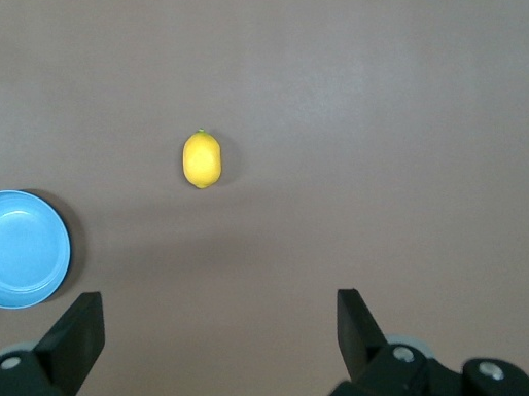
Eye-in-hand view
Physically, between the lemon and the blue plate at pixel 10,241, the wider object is the blue plate.
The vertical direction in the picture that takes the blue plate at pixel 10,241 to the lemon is up.
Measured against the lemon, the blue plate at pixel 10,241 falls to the left in the image.
